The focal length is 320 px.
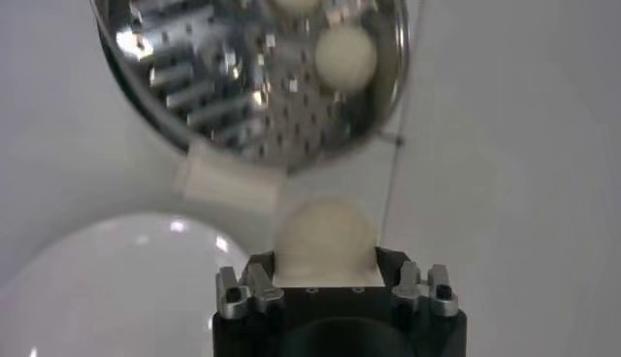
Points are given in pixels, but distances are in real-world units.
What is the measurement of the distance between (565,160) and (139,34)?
0.47 meters

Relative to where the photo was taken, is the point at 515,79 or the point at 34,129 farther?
the point at 515,79

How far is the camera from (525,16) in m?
0.45

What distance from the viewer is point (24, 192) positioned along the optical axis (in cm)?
36.4

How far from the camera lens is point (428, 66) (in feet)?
1.98

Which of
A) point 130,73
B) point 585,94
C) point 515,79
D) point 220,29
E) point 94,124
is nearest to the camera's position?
point 130,73

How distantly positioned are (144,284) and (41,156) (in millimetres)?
195

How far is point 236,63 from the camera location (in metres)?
0.33

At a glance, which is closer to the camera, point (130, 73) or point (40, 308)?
point (130, 73)

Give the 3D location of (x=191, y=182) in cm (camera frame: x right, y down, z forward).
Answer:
(-9.8, -0.1, 25.9)

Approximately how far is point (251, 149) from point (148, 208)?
0.18 m

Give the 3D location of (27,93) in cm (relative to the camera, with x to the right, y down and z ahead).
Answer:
(-33.5, -10.7, 37.2)

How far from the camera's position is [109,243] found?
0.38m

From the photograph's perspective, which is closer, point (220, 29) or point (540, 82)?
point (220, 29)

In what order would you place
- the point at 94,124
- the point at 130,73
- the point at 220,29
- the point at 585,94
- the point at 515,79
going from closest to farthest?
the point at 130,73 < the point at 220,29 < the point at 585,94 < the point at 94,124 < the point at 515,79

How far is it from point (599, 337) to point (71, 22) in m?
0.67

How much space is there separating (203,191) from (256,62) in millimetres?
162

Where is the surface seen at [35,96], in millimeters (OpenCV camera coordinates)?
(-329, -104, 375)

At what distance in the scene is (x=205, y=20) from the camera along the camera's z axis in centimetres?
32.1

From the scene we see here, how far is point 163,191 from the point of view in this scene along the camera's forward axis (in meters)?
0.43

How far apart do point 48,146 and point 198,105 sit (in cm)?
21.4

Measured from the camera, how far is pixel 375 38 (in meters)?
0.36

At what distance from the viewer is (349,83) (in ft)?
1.18
